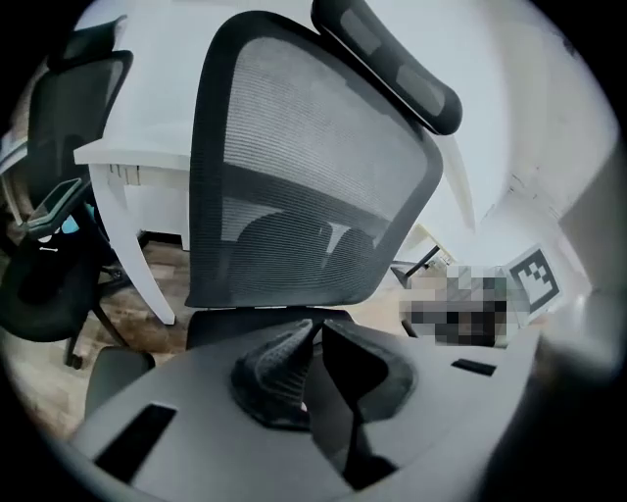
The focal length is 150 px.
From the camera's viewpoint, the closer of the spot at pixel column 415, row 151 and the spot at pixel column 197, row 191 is the spot at pixel column 197, row 191.
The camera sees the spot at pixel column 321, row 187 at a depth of 22.6cm.
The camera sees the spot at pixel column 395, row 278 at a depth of 185.8cm.
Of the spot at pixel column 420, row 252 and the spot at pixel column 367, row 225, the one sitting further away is the spot at pixel column 420, row 252.
